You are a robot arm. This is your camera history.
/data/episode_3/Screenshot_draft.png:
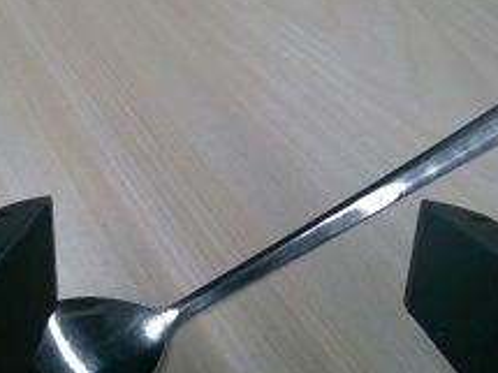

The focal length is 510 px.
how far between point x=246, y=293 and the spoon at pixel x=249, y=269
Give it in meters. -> 0.007 m
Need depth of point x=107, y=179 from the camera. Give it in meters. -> 0.158 m
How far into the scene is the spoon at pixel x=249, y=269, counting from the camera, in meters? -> 0.145 m
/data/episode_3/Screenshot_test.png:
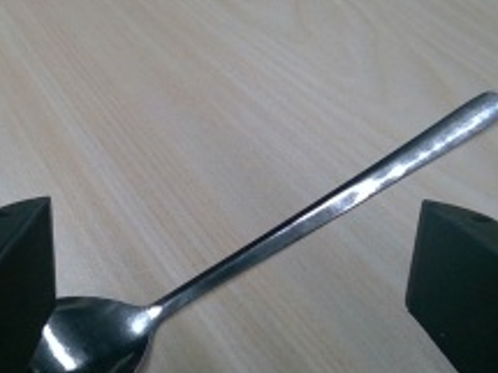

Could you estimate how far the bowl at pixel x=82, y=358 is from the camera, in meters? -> 0.125 m
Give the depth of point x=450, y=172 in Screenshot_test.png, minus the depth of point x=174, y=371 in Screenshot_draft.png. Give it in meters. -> 0.037 m
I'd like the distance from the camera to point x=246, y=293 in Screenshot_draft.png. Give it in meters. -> 0.142 m
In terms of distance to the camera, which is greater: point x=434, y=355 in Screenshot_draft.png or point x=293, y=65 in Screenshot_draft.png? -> Point x=293, y=65 in Screenshot_draft.png
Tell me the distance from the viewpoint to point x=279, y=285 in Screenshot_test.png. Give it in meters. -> 0.149 m
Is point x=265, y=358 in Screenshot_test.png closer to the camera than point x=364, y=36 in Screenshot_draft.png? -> Yes
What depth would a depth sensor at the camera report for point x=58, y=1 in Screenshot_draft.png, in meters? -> 0.197 m
